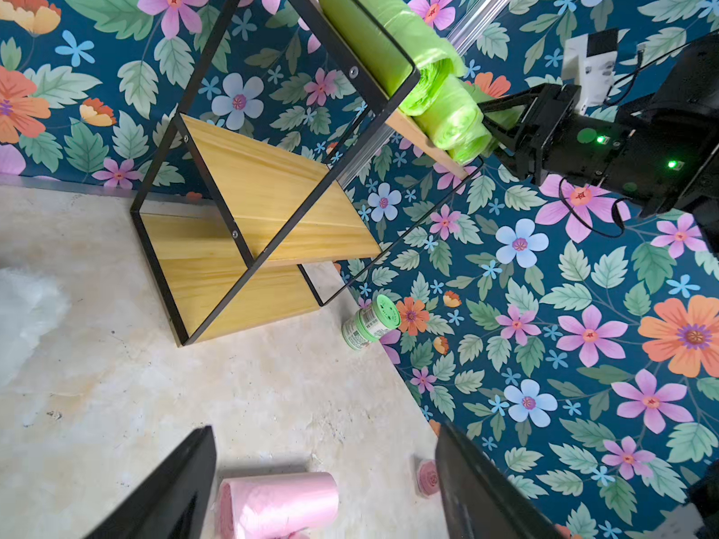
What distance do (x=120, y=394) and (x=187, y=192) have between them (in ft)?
1.198

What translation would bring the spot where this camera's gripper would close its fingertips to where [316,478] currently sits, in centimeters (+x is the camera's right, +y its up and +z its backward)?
(-4.4, -18.4, -26.4)

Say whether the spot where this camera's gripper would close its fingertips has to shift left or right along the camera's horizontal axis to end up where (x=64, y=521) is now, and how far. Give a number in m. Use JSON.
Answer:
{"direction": "left", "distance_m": 0.226}

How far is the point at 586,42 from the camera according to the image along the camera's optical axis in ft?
1.095

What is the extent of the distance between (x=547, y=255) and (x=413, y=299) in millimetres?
286

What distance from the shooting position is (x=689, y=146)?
27.1 cm

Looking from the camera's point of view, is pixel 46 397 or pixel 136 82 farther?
pixel 136 82

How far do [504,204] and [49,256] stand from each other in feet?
2.420

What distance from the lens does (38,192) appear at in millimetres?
335

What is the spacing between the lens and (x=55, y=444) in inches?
9.24

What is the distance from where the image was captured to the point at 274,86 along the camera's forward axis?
48.8 centimetres

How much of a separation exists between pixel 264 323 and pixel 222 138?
0.862ft

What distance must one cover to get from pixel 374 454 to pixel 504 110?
492 millimetres

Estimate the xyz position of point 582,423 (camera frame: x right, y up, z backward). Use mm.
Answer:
(419, -273, -611)

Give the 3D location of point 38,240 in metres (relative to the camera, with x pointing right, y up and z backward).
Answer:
(-0.364, 0.031, -0.308)

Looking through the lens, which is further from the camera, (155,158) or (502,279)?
(502,279)

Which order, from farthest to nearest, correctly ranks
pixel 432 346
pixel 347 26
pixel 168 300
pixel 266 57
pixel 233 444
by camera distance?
pixel 432 346, pixel 266 57, pixel 168 300, pixel 233 444, pixel 347 26

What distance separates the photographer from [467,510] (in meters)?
0.083

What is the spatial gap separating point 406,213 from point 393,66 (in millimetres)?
539

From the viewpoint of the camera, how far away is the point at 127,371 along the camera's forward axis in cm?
30.5

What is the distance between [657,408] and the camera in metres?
0.560

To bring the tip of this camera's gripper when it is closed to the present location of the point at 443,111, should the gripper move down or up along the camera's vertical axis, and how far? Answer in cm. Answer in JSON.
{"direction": "up", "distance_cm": 18.1}

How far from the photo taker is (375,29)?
21.9cm

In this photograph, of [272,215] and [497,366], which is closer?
[272,215]

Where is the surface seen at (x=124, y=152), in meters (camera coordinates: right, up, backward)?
(-0.343, 0.161, -0.410)

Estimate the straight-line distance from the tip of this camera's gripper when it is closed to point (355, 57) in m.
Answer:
0.233

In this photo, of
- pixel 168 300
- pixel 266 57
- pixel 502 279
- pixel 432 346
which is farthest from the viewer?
pixel 432 346
